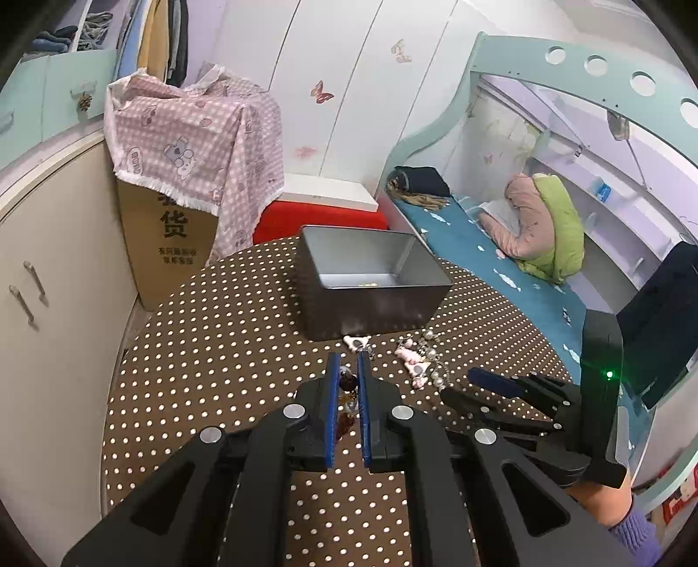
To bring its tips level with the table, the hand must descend 3.7 inches.
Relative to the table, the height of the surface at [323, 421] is 4.7 inches.
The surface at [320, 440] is 4.8 inches above the table.
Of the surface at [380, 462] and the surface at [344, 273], the surface at [344, 273] is lower.
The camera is 8.0 inches above the table.
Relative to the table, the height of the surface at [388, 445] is 5.1 inches.
